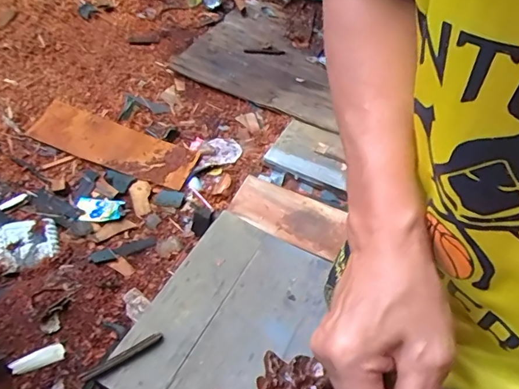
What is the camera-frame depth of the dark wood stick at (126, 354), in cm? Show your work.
Opposite edges: (82, 380), (162, 334)
Actual size parallel to the image plane ≈ 22.3 cm
Apparent size = √((162 - 82)² + (380 - 334)²) = 92 px
Focal length ≈ 440 px
Depth = focal length × actual size / apparent size = 440 × 22.3 / 92 = 106.7 cm
